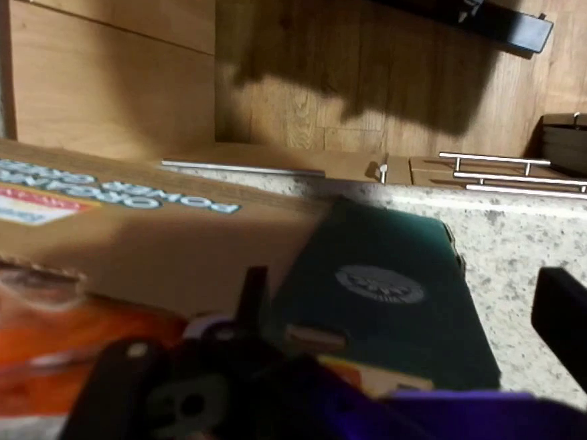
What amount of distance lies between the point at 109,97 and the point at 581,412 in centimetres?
86.9

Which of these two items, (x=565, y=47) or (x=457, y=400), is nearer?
(x=457, y=400)

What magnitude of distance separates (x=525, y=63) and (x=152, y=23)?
839 millimetres

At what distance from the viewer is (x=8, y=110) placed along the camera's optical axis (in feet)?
2.030

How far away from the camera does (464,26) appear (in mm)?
1104

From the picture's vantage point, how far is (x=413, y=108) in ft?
4.035

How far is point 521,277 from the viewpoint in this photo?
18.60 inches

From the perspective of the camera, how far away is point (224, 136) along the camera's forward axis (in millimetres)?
1354

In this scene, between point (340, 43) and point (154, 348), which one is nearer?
point (154, 348)

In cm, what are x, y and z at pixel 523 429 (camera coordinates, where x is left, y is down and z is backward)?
(-4.1, 3.7, -8.5)

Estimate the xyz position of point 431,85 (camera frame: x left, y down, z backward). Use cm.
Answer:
(-34.1, -33.3, -120.9)

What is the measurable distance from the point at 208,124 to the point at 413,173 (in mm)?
669

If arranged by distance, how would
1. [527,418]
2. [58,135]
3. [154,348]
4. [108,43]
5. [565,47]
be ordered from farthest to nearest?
[565,47] → [108,43] → [58,135] → [154,348] → [527,418]

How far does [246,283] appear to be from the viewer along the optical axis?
14.3cm

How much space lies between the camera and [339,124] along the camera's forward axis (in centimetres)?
128.0

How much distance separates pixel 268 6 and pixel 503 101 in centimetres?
62.9

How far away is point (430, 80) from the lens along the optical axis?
3.960 feet

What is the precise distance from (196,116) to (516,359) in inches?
37.98

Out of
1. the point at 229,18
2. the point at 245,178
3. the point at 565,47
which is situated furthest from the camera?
the point at 229,18

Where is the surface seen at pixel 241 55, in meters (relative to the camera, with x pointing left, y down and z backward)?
(0.136, -0.430, -1.296)

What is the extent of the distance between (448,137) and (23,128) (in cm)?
94.2

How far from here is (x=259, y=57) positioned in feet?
4.224
